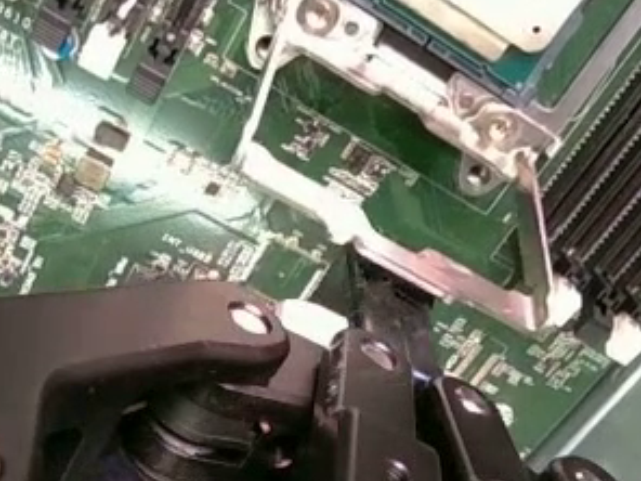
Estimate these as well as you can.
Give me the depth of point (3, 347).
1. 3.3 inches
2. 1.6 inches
1.
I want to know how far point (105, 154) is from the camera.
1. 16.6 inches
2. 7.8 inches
2.
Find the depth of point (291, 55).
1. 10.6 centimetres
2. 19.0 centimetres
2.
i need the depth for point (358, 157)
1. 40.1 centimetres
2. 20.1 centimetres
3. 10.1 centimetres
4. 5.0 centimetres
2.
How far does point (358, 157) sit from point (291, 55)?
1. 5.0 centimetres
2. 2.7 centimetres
2.
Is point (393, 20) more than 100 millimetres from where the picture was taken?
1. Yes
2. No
1.
